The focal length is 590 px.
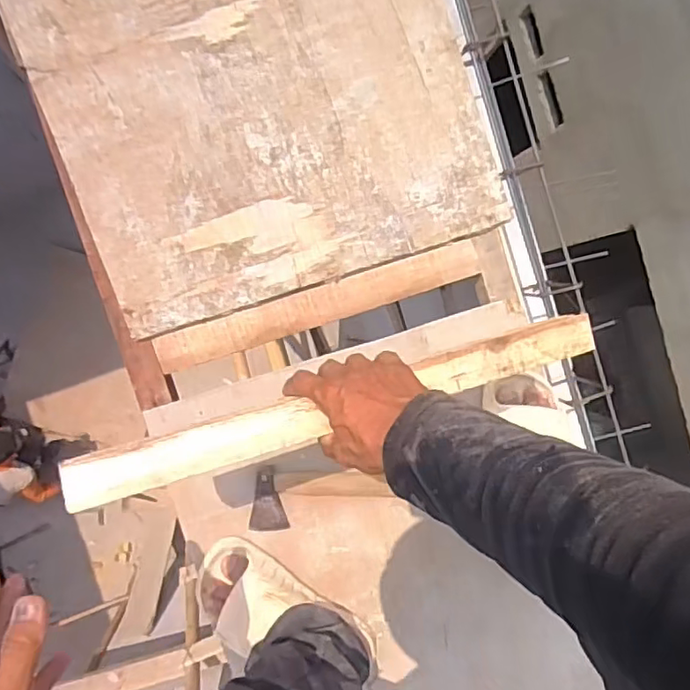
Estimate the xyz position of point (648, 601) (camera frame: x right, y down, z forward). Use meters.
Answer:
(0.128, 0.109, 0.250)

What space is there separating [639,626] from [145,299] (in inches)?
28.77

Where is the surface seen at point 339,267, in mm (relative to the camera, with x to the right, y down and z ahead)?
(-9, -115, 882)

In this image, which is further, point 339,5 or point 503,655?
point 503,655

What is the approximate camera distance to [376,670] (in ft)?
2.968

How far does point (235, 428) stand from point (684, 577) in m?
0.358

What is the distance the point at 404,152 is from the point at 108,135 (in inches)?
16.58

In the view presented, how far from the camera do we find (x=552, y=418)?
890mm

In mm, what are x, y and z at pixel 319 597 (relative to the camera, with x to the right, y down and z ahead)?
(-38, 380, 889)

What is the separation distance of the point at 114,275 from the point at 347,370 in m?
0.474

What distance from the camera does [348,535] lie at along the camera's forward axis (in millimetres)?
902

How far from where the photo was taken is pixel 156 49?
32.41 inches

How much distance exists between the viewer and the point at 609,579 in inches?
10.46

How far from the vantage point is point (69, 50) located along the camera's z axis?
0.803 m

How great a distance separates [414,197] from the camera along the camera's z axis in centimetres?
88.9

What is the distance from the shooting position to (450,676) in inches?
37.23

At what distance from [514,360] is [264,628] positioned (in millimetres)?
530

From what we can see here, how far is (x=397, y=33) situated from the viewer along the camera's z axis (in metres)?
0.870

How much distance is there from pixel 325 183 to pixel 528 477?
63.8cm

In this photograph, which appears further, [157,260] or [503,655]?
[503,655]
